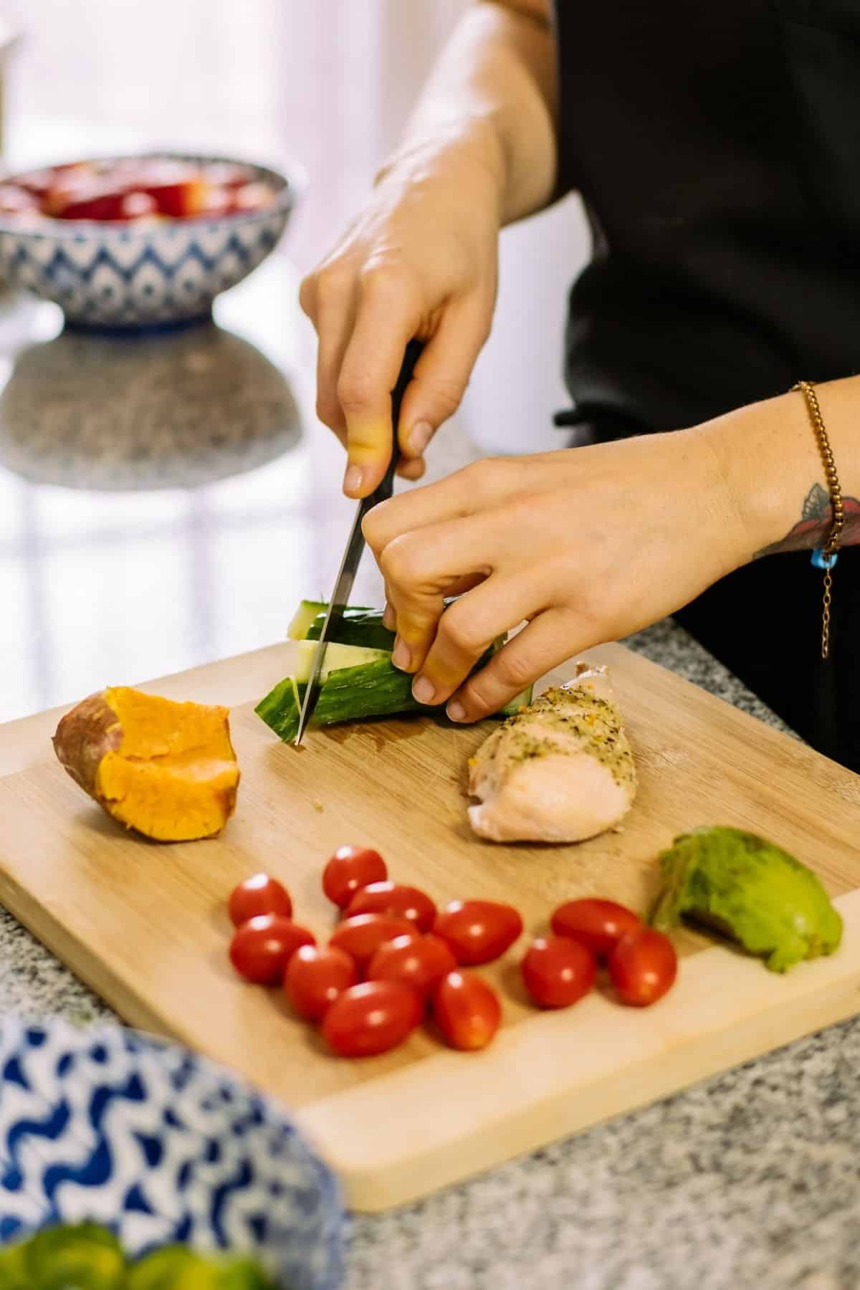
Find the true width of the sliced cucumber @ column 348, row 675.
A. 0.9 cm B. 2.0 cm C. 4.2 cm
C.
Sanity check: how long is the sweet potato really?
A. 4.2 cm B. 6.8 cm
B.
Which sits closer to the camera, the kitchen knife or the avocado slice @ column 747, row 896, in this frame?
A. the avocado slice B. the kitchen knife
A.
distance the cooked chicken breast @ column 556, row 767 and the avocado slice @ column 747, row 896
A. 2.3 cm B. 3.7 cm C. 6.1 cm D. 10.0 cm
D.
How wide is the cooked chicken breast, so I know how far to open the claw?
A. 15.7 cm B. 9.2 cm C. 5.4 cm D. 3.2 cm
C.
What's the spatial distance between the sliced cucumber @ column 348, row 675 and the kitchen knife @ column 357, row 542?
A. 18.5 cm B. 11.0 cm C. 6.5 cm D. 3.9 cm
C.
